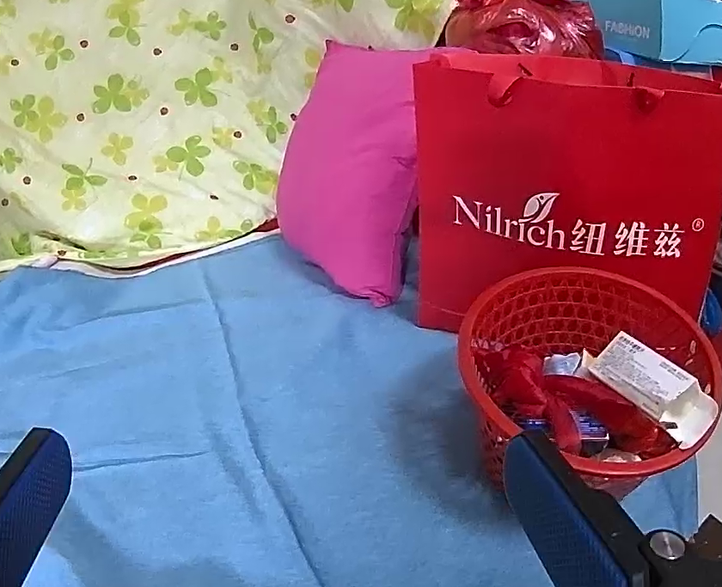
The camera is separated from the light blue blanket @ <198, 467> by 50.1 centimetres.
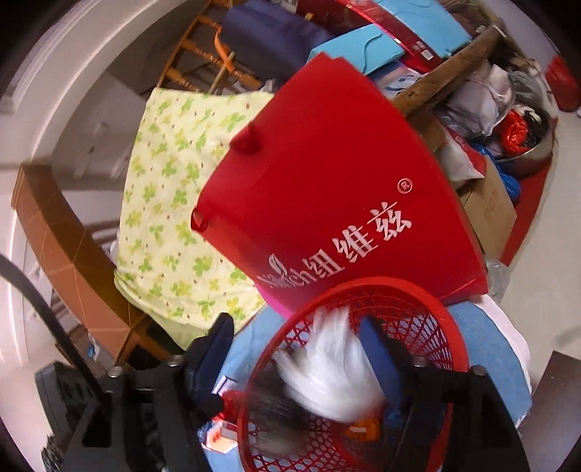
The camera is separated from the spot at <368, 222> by 20.2 centimetres.
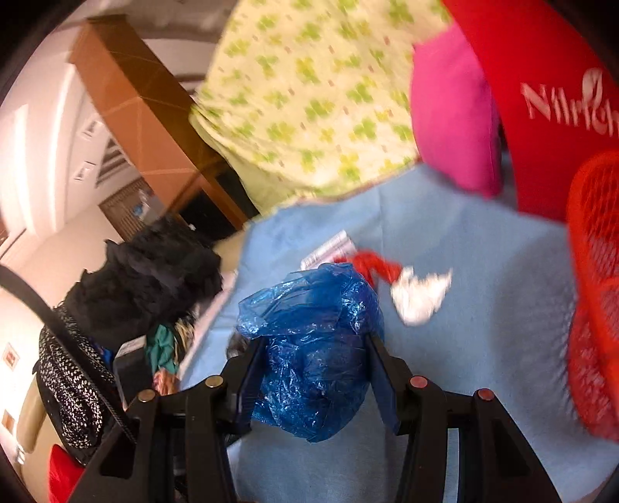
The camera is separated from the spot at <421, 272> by 30.9 centimetres.
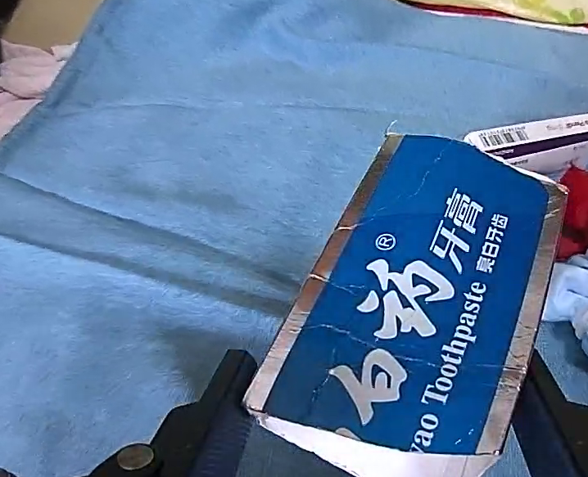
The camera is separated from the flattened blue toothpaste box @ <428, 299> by 10.8 centimetres.
